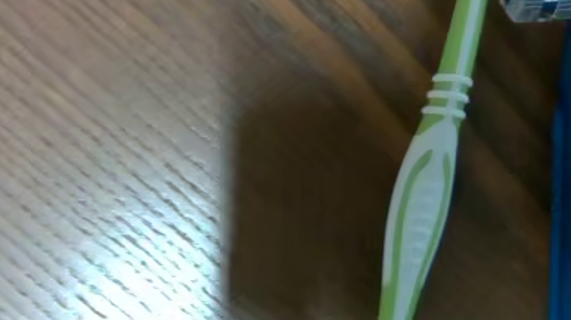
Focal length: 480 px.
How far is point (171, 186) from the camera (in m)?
0.118
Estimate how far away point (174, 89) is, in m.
0.114
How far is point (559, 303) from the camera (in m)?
0.121
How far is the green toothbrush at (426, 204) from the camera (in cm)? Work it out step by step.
Physical size ≈ 1.3 cm
Edges: (393, 197), (446, 209)
Size in the image = √((446 − 393)² + (209 − 197)²) = 54 px
Depth = focal length × physical size / size in the image = 480 × 1.3 / 54 = 11.6 cm
